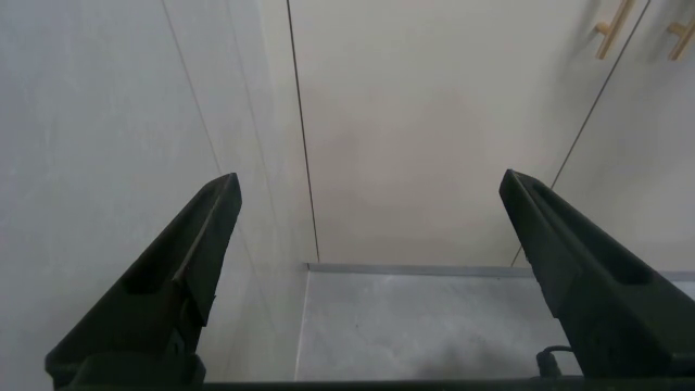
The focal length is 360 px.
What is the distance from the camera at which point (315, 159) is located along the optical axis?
0.597m

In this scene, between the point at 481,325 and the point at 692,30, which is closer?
the point at 692,30

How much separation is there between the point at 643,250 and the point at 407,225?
54.6cm

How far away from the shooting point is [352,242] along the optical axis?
732mm

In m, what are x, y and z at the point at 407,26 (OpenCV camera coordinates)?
(0.077, -0.222, 0.451)

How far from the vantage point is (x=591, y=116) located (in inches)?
21.33

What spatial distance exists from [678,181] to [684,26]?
11.78 inches

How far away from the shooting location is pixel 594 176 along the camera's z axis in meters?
0.625

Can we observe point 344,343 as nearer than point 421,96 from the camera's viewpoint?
No

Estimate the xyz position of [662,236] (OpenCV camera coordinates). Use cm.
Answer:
(66.4, 7.7, 73.4)

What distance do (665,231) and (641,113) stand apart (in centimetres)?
34.4

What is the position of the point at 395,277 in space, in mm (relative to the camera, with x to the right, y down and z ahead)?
(113, 181, 825)

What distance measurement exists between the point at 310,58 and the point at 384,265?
49.1 cm

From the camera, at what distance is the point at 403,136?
566 mm

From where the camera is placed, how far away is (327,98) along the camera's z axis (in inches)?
20.44

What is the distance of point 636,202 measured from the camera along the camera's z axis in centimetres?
66.6

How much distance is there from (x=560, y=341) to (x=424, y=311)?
0.967 feet

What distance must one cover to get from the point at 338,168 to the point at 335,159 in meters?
0.021

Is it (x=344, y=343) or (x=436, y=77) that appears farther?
(x=344, y=343)

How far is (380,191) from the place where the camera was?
25.41 inches

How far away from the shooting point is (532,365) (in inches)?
27.50
